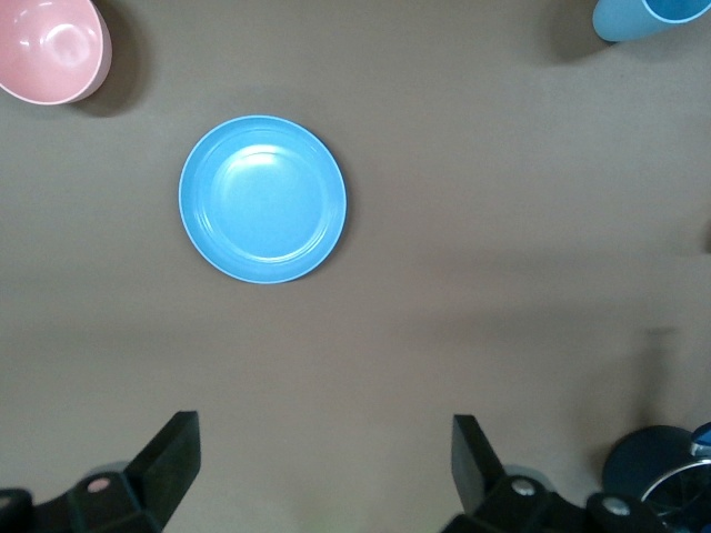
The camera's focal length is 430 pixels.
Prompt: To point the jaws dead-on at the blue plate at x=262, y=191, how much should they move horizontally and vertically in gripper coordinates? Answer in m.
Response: left 0.102, up 0.111

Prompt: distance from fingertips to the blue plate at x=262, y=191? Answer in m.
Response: 0.406

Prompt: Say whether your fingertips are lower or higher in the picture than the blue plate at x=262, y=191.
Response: lower

